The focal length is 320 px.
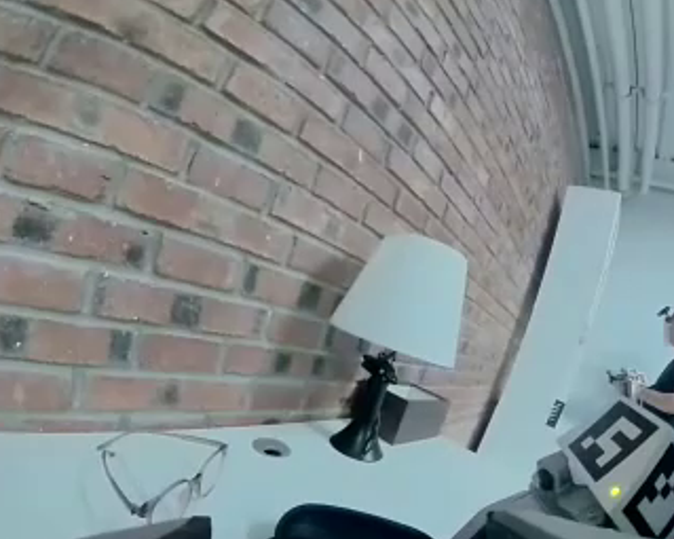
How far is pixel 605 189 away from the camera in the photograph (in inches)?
83.20

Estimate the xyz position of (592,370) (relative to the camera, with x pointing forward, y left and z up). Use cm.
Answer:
(182.9, -185.1, -62.6)

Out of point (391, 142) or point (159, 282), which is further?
point (391, 142)

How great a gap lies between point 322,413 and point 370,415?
136mm

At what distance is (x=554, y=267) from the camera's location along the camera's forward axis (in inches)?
53.70

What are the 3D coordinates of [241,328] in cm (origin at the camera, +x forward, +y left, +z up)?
(44.6, 13.8, -8.1)

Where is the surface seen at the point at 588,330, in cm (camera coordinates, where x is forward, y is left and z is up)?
(129.1, -122.6, -23.3)

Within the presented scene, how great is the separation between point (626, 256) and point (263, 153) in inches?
106.77

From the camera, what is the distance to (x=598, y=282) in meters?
1.213

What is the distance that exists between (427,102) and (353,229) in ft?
1.113

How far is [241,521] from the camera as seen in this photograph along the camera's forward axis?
0.796ft

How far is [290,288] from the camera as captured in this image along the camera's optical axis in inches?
19.54

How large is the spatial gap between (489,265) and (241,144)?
35.35 inches

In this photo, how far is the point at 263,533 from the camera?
23.3cm

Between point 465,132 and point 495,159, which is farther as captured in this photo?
point 495,159

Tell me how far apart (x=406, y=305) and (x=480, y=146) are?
0.639 metres

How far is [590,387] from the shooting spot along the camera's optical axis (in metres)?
1.793

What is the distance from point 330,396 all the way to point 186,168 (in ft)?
1.531

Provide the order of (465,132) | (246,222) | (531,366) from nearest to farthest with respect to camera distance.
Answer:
(246,222) < (465,132) < (531,366)

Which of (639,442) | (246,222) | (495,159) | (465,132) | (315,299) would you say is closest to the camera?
(639,442)

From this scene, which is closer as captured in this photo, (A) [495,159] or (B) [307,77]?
(B) [307,77]

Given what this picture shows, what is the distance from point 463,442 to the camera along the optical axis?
51.07 inches

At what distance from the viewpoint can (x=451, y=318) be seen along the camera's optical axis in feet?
1.534
